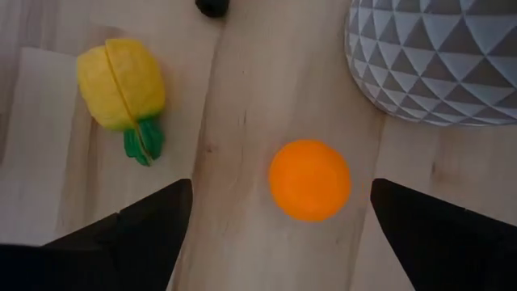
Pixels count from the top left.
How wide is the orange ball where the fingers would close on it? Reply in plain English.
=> About 5.2 centimeters.
